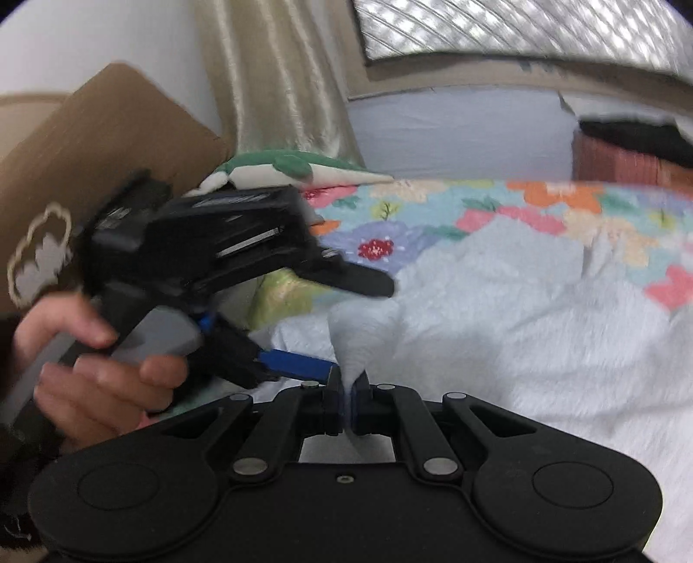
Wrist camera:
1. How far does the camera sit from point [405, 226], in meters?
It's 0.447 m away.
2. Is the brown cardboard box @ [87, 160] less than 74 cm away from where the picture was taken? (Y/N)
Y
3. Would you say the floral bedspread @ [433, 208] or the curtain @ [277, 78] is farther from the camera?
The curtain is further away.
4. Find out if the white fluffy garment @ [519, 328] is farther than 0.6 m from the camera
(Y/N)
N
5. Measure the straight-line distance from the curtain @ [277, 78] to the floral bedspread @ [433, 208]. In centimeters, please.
I'd say 57.5 cm.
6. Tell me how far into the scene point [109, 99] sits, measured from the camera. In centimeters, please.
36.9 cm.
